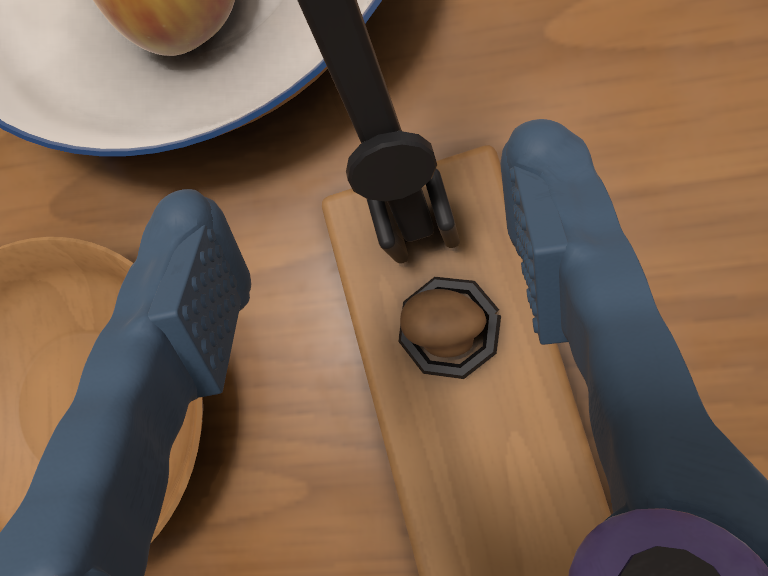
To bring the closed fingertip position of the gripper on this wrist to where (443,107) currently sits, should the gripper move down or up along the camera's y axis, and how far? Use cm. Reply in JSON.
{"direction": "up", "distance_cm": 7.8}

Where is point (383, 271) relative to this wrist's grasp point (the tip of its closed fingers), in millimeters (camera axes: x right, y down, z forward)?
(4, 8, 155)

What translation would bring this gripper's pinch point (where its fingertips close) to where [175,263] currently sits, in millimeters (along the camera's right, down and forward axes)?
(-36, 11, -19)

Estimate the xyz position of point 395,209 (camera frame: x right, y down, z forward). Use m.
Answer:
(0.005, -0.031, 0.239)

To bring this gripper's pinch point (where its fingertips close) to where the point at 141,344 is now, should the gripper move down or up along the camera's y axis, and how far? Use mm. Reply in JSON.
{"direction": "down", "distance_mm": 25}

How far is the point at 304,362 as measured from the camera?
0.313 m

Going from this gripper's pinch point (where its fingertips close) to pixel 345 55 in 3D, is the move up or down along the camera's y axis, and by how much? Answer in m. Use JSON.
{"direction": "up", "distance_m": 0.050}

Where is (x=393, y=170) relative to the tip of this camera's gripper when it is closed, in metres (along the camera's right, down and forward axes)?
(0.007, -0.025, 0.075)

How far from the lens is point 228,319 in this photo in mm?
127

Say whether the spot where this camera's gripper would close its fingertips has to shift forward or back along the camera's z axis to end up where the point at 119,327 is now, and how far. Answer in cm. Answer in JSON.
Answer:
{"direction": "back", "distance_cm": 2.9}

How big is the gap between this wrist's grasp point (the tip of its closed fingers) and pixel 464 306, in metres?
0.133

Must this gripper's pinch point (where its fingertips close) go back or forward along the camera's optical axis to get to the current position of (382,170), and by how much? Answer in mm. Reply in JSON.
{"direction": "forward", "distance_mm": 74}

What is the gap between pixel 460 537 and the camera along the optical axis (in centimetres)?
27.1

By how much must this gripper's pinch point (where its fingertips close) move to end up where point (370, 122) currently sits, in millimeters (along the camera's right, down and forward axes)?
(-1, -38, 60)

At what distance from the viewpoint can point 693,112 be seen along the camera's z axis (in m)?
0.293

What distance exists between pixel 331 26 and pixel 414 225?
0.340 ft

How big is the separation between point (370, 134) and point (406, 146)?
0.012m

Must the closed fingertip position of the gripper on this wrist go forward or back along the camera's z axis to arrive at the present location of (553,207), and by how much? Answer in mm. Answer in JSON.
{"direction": "back", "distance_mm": 31}

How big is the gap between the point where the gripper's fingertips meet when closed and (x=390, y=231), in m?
0.111
